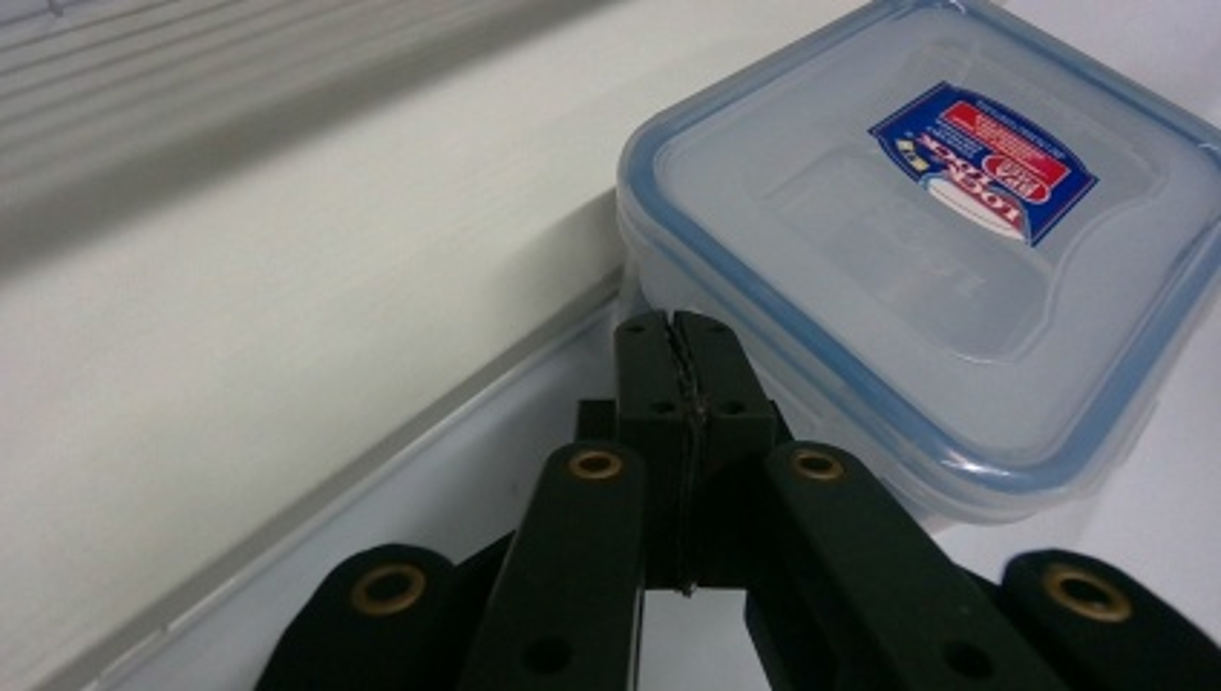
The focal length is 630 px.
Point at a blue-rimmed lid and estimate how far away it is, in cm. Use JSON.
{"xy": [922, 217], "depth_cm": 11.0}
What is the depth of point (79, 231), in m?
0.131
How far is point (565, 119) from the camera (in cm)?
16.9
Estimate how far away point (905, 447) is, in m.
0.089
